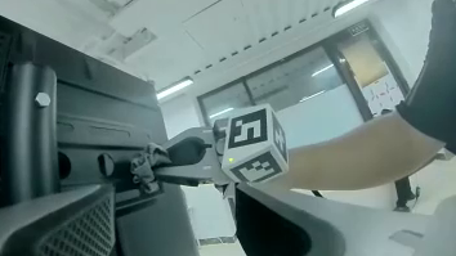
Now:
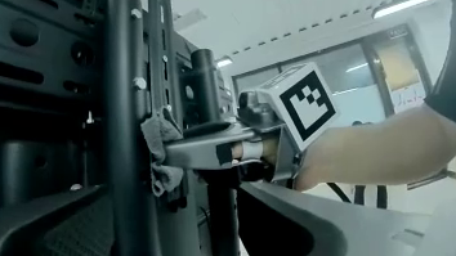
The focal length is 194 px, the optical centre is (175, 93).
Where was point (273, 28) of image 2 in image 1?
[232, 42]
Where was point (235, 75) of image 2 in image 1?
[199, 95]
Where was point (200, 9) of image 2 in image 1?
[147, 28]
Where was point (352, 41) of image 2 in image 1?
[314, 45]
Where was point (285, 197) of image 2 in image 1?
on the gripper
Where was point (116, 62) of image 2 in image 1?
moved
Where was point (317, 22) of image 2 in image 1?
[276, 30]
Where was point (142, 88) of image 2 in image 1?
moved
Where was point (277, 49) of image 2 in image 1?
[239, 63]
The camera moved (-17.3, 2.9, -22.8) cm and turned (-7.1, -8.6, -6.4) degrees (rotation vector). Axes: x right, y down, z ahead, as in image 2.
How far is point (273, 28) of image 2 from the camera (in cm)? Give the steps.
In image 1: (232, 42)
Lens distortion: too large to triangulate
Estimated depth ≈ 285.6 cm
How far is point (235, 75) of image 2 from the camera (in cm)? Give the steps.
In image 1: (199, 95)
Lens distortion: small
With the camera's turn undone = (199, 95) rotated by (7.1, 8.6, 6.4) degrees = (231, 75)
Disparity in x = 231 - 235 = -4 px, too small to triangulate
Estimated depth ≈ 399.9 cm
